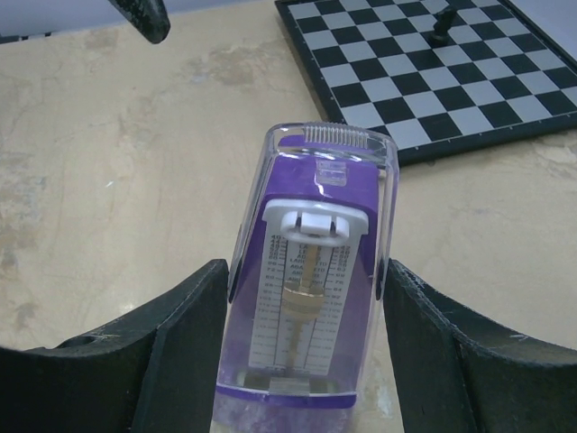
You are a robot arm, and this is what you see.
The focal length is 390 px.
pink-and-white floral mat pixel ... not in the image
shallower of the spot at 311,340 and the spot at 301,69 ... the spot at 311,340
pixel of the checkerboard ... 461,68
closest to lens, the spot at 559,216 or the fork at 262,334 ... not in frame
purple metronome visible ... yes
